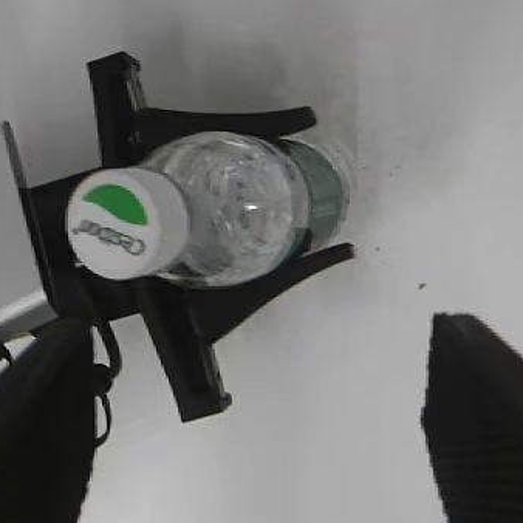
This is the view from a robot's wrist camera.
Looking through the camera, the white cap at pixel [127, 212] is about 0.208 meters away.
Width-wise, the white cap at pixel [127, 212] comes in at 0.034 meters.
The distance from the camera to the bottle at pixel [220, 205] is 0.255 meters.
